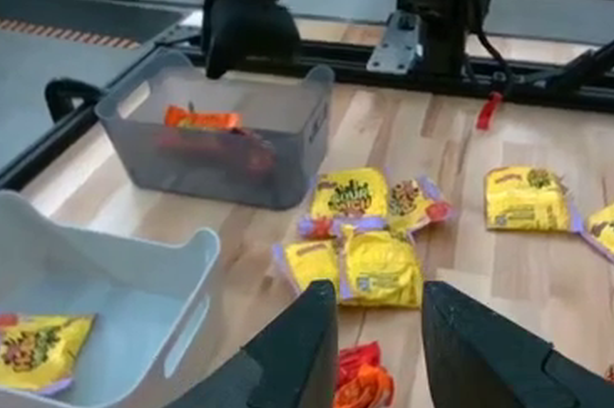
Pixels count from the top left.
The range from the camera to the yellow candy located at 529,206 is 0.469m.
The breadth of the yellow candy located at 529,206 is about 0.070m.
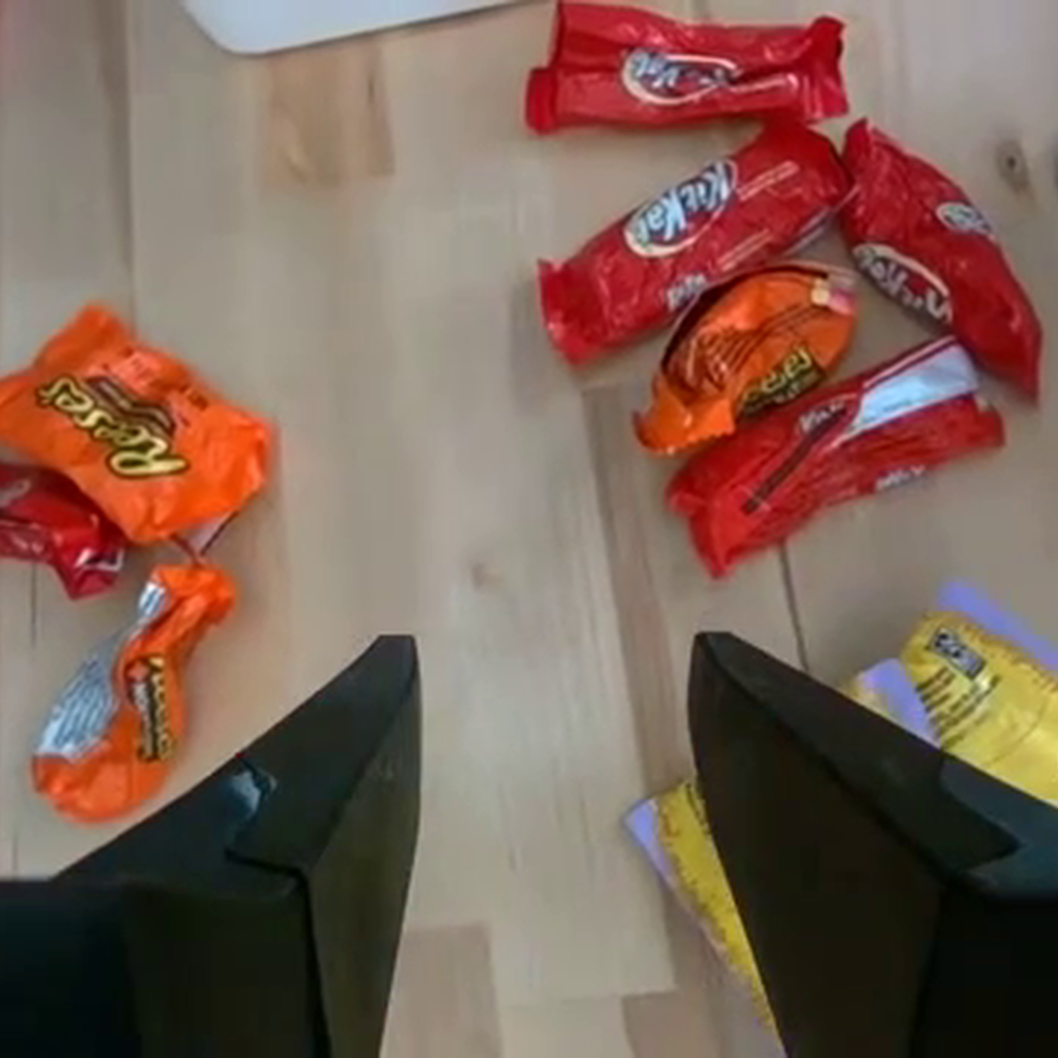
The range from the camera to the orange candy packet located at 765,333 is 0.244m.
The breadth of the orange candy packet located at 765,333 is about 0.033m.
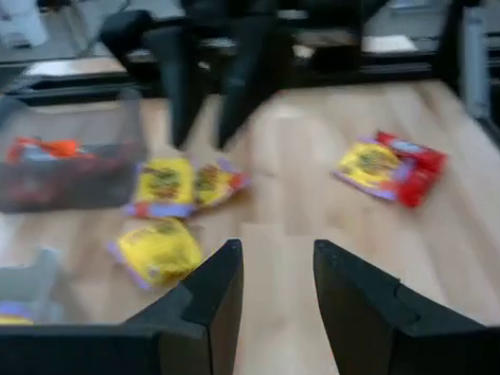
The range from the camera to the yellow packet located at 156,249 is 0.333m.
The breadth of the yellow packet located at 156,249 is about 0.070m.
